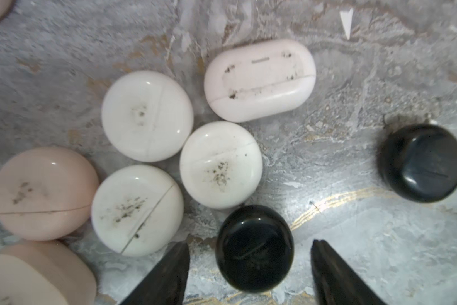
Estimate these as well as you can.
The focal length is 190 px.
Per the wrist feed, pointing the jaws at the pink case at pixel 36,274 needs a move down.
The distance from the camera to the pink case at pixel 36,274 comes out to 0.097 m.
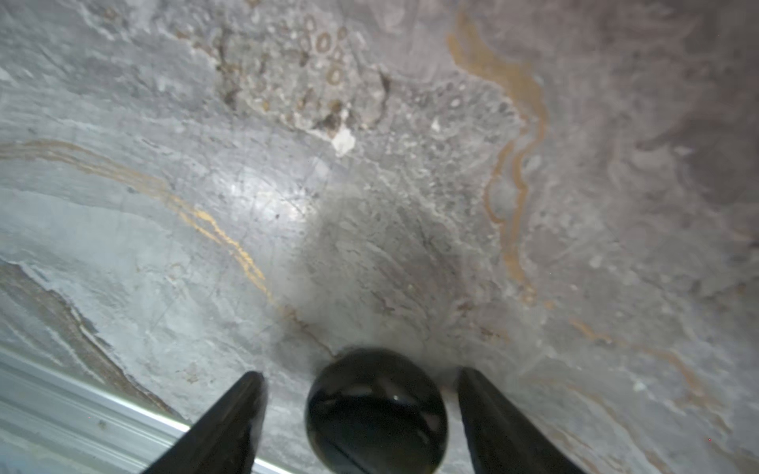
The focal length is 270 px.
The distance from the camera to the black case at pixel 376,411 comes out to 0.087 m.
